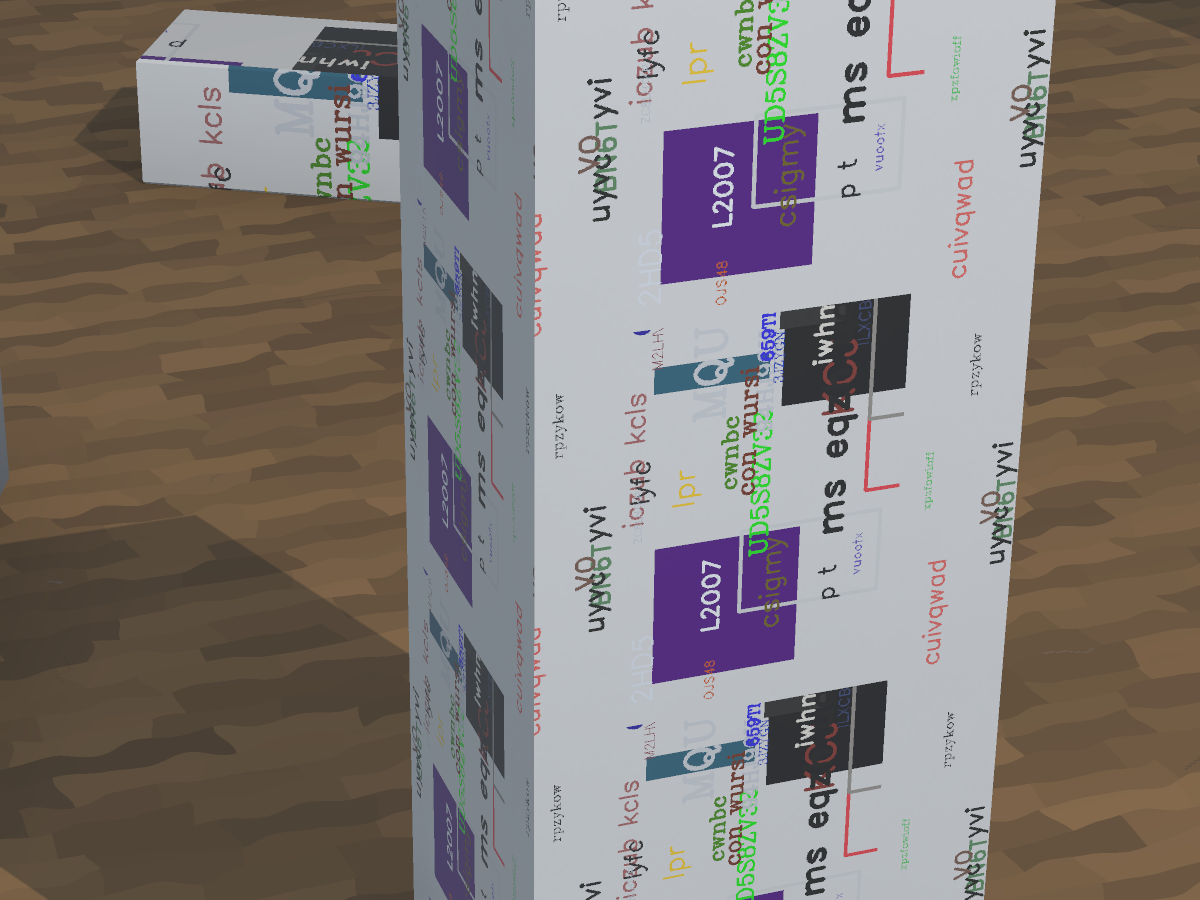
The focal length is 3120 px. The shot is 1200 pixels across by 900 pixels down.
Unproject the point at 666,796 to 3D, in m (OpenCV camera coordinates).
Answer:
(0.010, 0.050, 0.455)

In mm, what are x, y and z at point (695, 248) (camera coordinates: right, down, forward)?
(13, -27, 417)

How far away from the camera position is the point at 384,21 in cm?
99.1

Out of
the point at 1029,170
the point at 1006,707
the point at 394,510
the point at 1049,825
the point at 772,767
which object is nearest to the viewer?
the point at 1029,170

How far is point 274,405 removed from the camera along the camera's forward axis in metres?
0.742

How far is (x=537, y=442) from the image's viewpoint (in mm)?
422

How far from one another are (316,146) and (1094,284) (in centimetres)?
21.3

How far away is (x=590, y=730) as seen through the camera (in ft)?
1.462

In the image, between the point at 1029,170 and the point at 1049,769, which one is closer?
the point at 1029,170

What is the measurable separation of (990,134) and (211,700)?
0.254 m

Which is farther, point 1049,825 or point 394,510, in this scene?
point 394,510

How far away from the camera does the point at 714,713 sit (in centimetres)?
45.2

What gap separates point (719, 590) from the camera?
443mm

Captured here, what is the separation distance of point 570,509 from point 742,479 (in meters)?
0.025

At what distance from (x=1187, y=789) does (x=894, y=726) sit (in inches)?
5.98

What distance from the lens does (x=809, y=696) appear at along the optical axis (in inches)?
17.96

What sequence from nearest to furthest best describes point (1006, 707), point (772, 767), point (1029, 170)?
point (1029, 170)
point (772, 767)
point (1006, 707)

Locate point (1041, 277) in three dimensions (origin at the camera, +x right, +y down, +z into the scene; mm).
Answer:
(115, -45, 815)

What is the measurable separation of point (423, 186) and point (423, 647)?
8.0 centimetres

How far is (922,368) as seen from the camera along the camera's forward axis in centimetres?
43.8

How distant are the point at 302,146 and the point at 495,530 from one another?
1.385 ft

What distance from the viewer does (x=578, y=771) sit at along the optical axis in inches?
17.64
